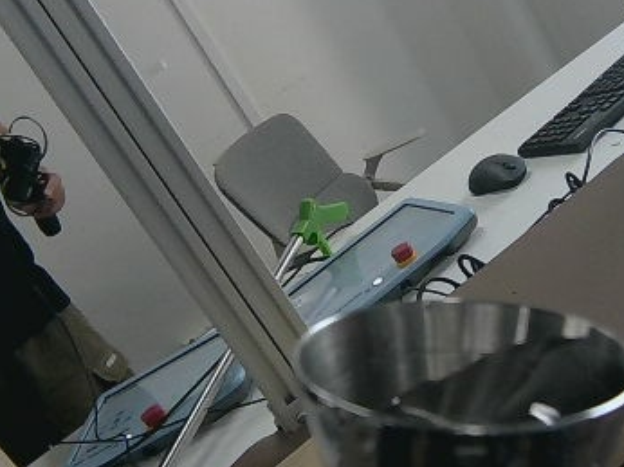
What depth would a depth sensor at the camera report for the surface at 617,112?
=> 119 cm
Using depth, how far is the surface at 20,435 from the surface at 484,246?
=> 99 cm
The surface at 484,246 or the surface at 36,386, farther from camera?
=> the surface at 36,386
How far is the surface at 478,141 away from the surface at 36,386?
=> 93 cm
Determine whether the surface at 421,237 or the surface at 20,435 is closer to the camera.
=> the surface at 421,237
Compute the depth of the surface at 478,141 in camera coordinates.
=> 149 cm
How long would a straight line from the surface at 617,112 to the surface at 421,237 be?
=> 35 cm
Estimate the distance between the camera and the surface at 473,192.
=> 126 cm
